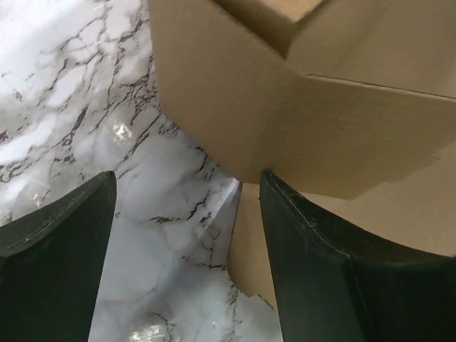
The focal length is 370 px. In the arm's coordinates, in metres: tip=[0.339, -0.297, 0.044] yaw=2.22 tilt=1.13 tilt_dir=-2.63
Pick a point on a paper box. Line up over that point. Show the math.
Paper box: at (223, 85)
Going straight down, the gripper lands at: (174, 186)
Gap right in the image ≈ 0.002 m
Gap up in the image ≈ 0.026 m
Image right, in the arm's axes = (cos(yaw), sin(yaw)) = (cos(2.22), sin(2.22)) = (-0.605, 0.797)
Image up, in the arm's axes = (-sin(yaw), cos(yaw)) = (-0.797, -0.605)
Move = gap right × image right + gap up × image up = 0.002 × (-0.605, 0.797) + 0.026 × (-0.797, -0.605) = (-0.022, -0.014) m
New position = tip + move = (0.339, -0.297) + (-0.022, -0.014) = (0.317, -0.311) m
Distance to move = √((-0.022)² + (-0.014)²) = 0.026 m
Already lined up (within 0.02 m)? 0.026 ≥ 0.02, so no
